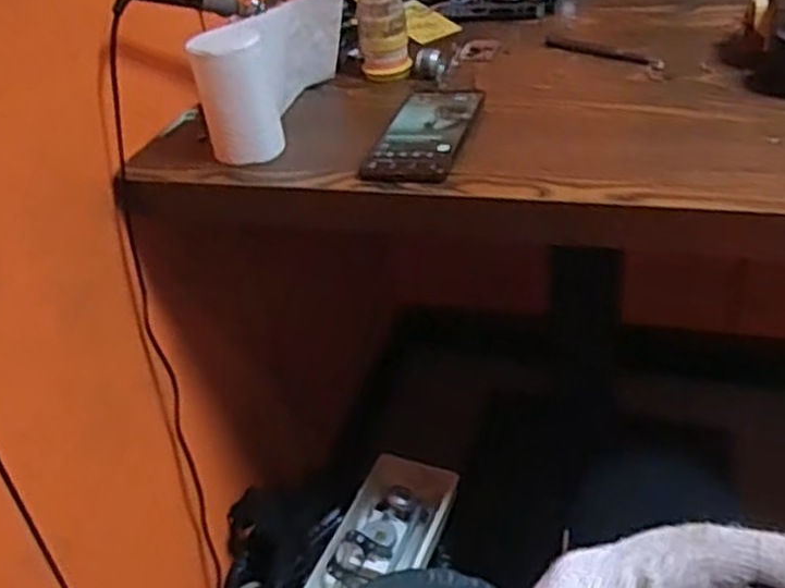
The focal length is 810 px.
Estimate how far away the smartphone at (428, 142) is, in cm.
70.0
